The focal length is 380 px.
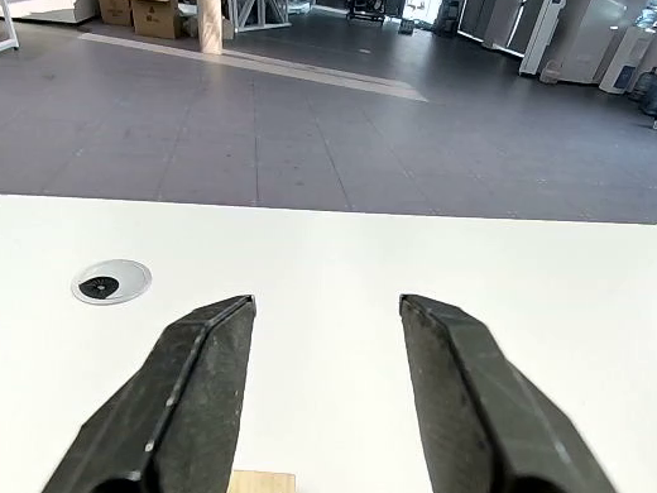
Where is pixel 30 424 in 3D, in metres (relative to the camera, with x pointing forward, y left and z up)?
(0.196, 0.157, -0.094)

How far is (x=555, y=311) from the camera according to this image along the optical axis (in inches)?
13.13

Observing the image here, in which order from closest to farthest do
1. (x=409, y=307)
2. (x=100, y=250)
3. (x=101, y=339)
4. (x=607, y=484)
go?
1. (x=607, y=484)
2. (x=409, y=307)
3. (x=101, y=339)
4. (x=100, y=250)

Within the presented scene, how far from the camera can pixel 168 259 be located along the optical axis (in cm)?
32.6

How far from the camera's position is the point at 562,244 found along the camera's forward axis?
0.427m

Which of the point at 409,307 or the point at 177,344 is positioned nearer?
the point at 177,344

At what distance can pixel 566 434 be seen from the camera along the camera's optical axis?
5.3cm

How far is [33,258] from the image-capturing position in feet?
1.005

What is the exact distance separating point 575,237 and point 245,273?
1.235 feet

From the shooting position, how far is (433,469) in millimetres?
71

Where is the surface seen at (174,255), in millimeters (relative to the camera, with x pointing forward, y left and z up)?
(331, 132, -9)

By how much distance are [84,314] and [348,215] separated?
0.845 feet

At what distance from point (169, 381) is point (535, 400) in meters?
0.057

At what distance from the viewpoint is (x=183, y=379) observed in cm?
6.0

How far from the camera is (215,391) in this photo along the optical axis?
0.229 feet

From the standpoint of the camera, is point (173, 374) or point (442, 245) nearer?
point (173, 374)

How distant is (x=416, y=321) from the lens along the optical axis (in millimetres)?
84

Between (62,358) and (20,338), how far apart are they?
0.035 m

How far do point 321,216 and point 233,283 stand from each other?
13.5 cm

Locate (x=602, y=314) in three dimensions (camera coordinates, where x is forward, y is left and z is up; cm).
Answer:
(33.9, -24.5, -6.1)

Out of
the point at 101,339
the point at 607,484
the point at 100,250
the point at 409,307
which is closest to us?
the point at 607,484

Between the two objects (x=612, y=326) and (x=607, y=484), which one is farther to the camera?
(x=612, y=326)
